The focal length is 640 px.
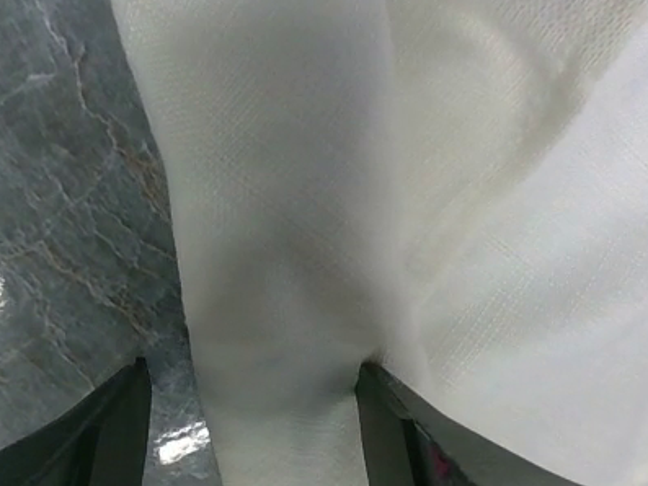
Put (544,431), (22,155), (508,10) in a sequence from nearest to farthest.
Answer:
(22,155) < (508,10) < (544,431)

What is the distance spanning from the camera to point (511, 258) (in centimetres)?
17.2

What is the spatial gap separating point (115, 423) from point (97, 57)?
0.234ft

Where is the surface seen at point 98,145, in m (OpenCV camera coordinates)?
(-0.047, -0.020, 0.131)

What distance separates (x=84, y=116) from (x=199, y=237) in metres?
0.035

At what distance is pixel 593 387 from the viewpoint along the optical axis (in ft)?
0.643

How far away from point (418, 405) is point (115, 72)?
8.8 centimetres

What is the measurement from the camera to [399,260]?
0.157m

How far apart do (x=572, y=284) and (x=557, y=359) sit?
2.3 cm

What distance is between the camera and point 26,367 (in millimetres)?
139

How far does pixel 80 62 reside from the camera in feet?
0.410

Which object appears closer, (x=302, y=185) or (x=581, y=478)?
(x=302, y=185)

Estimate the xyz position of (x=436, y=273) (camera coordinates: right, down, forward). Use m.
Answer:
(0.028, 0.008, 0.166)

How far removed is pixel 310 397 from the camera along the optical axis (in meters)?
0.154

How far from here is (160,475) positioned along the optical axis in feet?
0.519

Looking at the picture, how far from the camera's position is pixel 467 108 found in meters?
0.155

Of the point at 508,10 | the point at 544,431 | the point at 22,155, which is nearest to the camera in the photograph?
the point at 22,155

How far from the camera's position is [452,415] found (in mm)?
182

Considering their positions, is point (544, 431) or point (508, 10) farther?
point (544, 431)

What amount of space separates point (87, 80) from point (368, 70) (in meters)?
0.058

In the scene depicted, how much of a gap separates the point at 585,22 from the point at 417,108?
45mm

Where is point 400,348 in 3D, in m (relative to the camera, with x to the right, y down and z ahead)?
(0.019, 0.027, 0.161)
